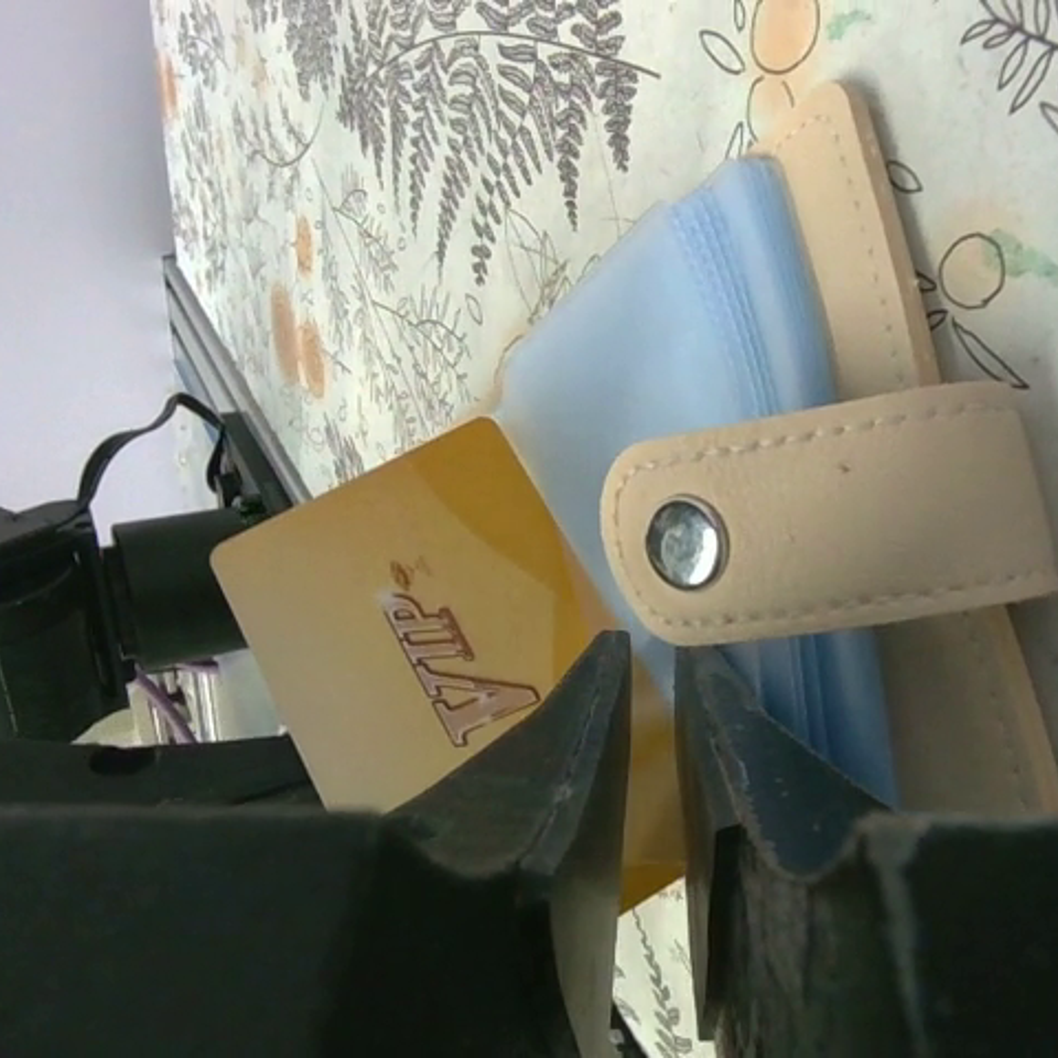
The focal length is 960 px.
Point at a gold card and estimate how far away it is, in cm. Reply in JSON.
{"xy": [413, 600], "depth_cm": 16.1}
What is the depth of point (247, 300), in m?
0.41
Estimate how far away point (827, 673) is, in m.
0.12
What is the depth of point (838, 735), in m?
0.12
